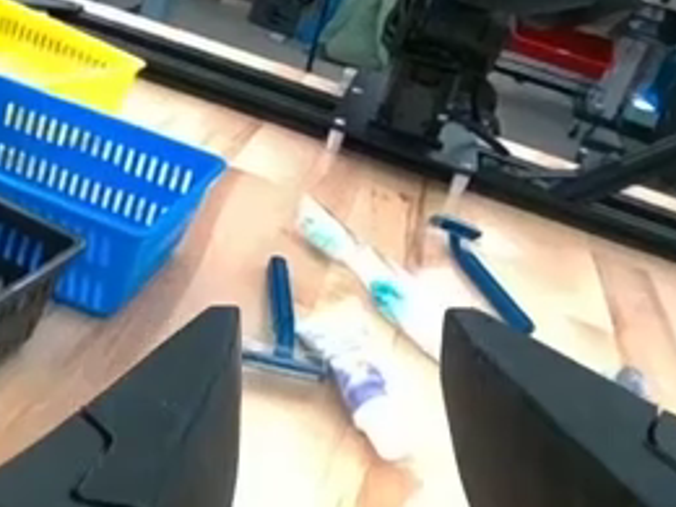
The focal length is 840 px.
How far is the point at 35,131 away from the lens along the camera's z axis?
47.2 centimetres

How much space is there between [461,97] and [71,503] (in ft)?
2.254

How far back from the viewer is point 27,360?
1.164 feet

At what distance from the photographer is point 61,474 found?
0.064 m

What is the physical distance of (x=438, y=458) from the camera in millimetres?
390

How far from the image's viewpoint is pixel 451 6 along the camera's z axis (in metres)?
0.638

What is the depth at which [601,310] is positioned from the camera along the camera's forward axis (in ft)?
1.913

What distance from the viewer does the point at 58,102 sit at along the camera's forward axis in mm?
465

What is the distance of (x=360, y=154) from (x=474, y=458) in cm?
61.3

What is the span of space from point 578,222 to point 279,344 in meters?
0.374

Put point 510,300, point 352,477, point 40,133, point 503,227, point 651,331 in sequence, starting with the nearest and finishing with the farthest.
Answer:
point 352,477
point 40,133
point 510,300
point 651,331
point 503,227

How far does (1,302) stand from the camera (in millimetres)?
301

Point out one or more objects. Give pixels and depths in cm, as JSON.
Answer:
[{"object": "razor", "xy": [276, 318], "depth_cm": 43.6}, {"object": "tube", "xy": [354, 367], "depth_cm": 39.7}]

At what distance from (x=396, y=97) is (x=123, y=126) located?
0.288 metres

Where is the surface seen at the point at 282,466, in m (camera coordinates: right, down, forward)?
(-0.024, 0.087, 0.351)

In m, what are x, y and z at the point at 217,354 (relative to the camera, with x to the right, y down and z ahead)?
(-0.013, 0.011, 0.090)

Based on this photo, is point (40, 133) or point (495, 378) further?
point (40, 133)

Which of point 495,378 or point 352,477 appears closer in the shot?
point 495,378
